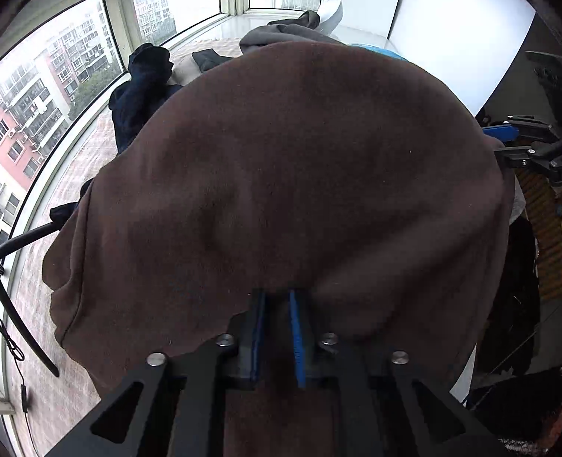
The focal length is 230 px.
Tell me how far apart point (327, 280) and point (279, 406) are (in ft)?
0.229

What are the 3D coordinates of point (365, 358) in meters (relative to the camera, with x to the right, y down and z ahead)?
(0.028, 0.043, 0.063)

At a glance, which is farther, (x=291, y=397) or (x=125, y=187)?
(x=125, y=187)

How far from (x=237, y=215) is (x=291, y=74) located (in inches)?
3.31

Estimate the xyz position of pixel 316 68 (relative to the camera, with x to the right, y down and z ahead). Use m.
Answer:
(0.020, -0.091, 0.106)

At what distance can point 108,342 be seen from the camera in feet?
0.339

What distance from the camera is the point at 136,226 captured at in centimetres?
11.4

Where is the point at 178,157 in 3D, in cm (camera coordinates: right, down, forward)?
(-5.9, -4.1, 11.8)

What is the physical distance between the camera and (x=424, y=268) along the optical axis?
0.316 feet

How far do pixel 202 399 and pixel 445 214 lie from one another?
131 millimetres

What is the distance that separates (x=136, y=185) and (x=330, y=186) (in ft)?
0.384

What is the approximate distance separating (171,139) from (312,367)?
136 millimetres

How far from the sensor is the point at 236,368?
64 mm

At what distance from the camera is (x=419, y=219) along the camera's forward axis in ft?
0.328

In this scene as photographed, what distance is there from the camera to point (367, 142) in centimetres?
10.3

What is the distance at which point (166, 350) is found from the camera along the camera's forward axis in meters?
0.101

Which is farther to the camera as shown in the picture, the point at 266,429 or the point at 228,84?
the point at 228,84

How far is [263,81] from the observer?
0.110 metres

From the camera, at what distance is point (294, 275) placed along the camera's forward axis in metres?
0.106

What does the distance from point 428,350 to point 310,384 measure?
7.8cm
